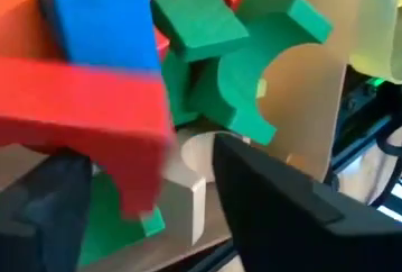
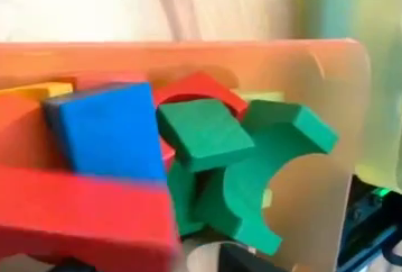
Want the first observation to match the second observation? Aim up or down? up
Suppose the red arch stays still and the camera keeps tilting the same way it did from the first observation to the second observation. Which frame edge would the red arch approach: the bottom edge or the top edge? the bottom edge
